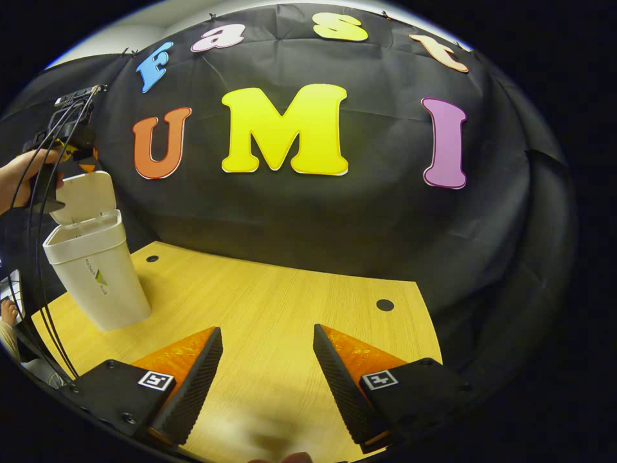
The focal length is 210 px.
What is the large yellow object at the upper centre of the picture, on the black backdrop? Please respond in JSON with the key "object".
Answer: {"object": "a letter M"}
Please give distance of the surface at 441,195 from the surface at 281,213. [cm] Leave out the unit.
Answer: 44.1
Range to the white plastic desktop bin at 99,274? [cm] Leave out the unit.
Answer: 22.8
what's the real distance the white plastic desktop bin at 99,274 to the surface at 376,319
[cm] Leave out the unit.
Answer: 63.4
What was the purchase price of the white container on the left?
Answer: The purchase price cannot be determined from the photo.
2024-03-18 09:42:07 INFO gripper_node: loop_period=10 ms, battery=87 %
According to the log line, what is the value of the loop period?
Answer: 10 ms
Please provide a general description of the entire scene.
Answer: A fisheye view shows a light wooden tabletop in front of a black cloth backdrop decorated with colourful letters. Two black and orange gripper fingers bearing square markers extend from the bottom of the picture. At the left, there is a white container with an open lid, and a hand holds a dark device above it.
